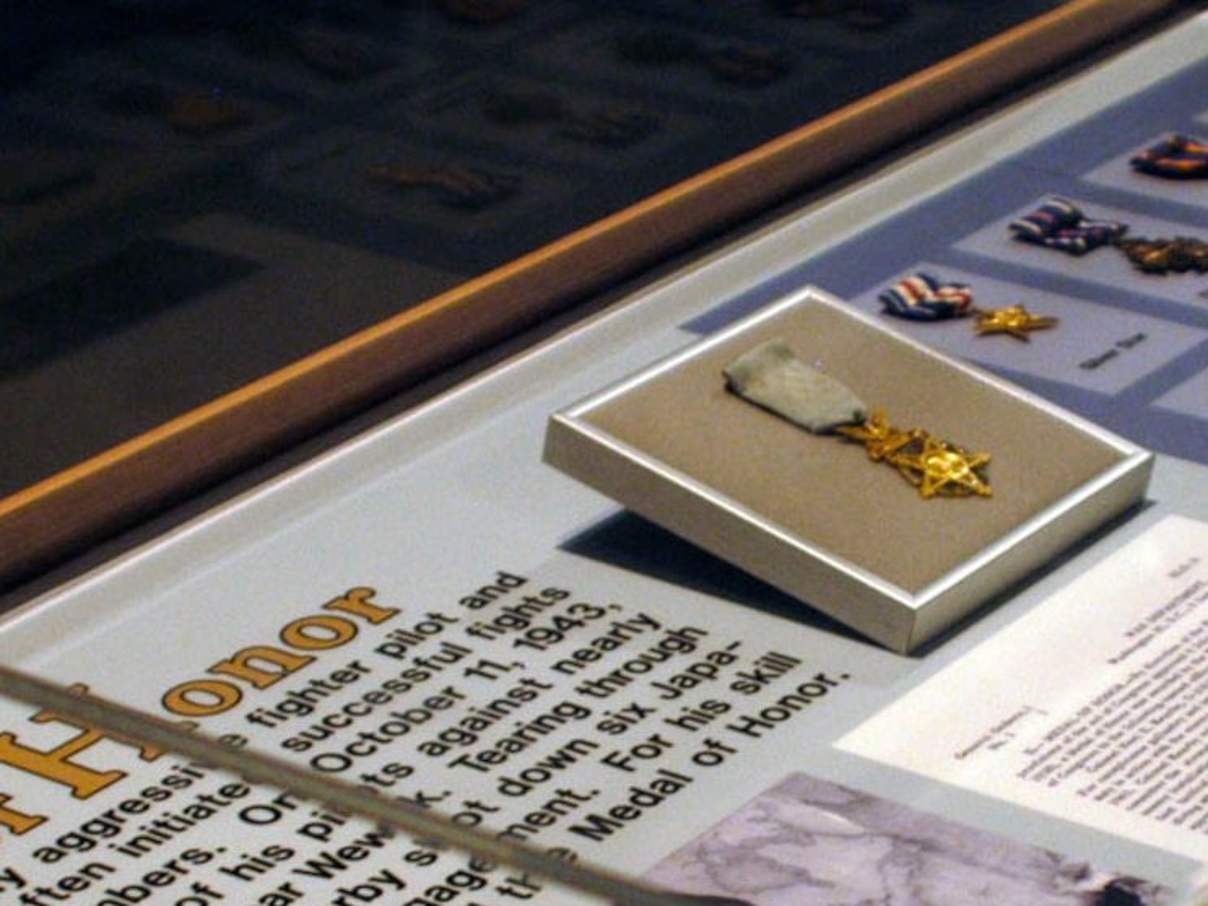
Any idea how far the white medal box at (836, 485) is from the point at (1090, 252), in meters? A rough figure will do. Approximately 0.25 meters.
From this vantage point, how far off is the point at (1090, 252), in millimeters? Somewhere near 1741 millimeters.
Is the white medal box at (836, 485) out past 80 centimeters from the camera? Yep.
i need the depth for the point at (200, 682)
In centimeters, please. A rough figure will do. About 140 centimeters from the camera.
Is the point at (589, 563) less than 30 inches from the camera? Nope.
